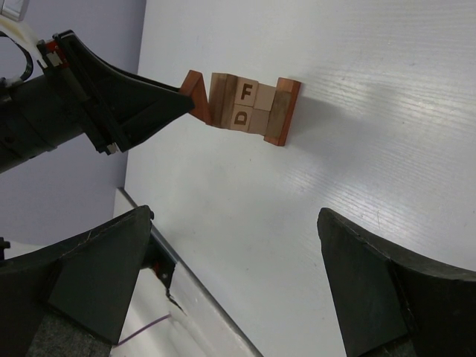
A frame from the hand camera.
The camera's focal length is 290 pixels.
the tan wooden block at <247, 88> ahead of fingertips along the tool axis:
209 millimeters.
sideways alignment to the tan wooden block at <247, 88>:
Right 7 millimeters.
